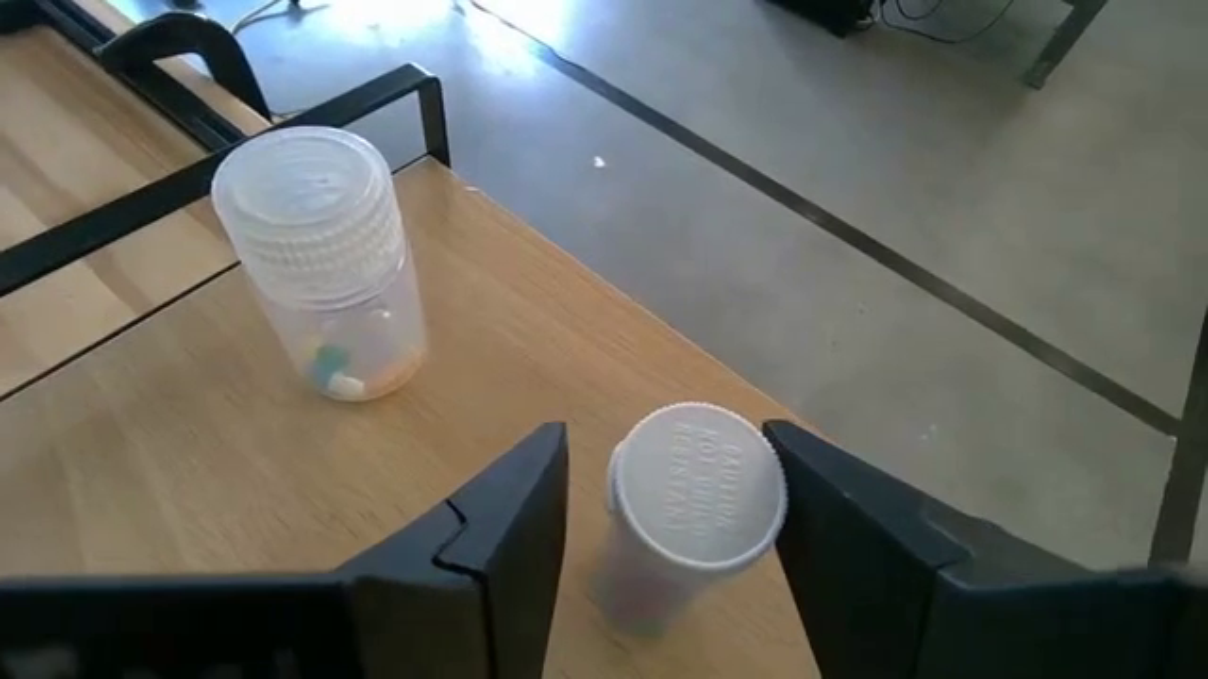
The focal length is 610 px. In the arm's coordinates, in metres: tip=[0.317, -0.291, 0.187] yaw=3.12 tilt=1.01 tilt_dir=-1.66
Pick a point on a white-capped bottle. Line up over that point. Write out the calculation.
White-capped bottle: pixel (697, 489)
Where the gripper would land: (675, 442)
Offset right in the picture ≈ 0.000 m
Offset up in the picture ≈ -0.015 m
Picture right, in the arm's axes = (cos(yaw), sin(yaw)) = (cos(3.12), sin(3.12)) = (-1.000, 0.022)
Picture up, in the arm's axes = (-sin(yaw), cos(yaw)) = (-0.022, -1.000)
Move = offset right * picture right + offset up * picture up = 0.000 * (-1.000, 0.022) + (-0.015) * (-0.022, -1.000) = (0.000, 0.015) m
Target = tip + move = (0.317, -0.291) + (0.000, 0.015) = (0.317, -0.276) m
Length of the move = sqrt(0.000^2 + 0.015^2) = 0.015 m
Lined up before the move (within 0.02 m)? 0.015 < 0.02, so yes
